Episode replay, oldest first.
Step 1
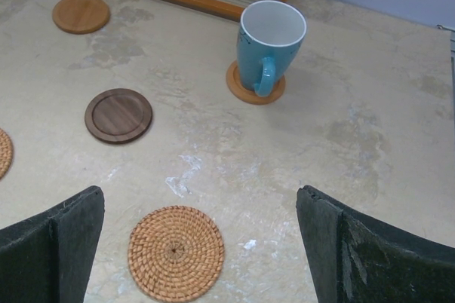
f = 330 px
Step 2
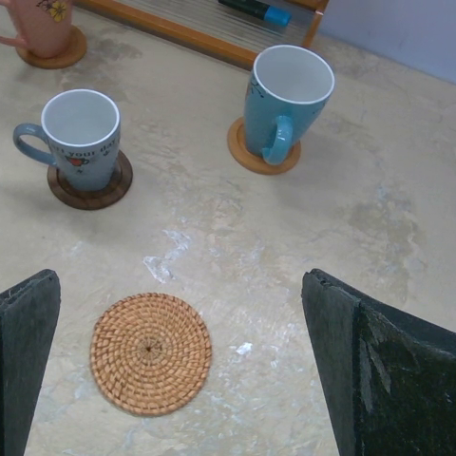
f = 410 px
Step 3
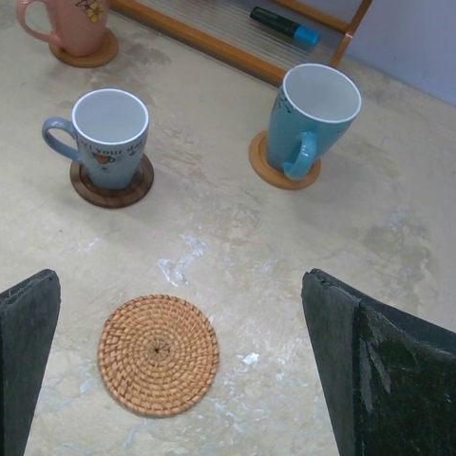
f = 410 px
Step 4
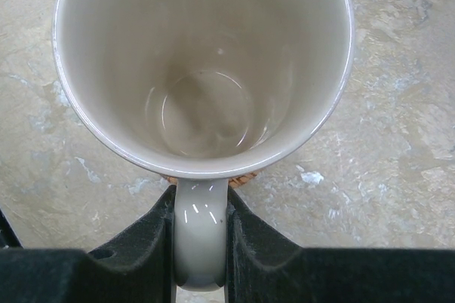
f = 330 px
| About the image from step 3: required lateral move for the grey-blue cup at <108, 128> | Left |
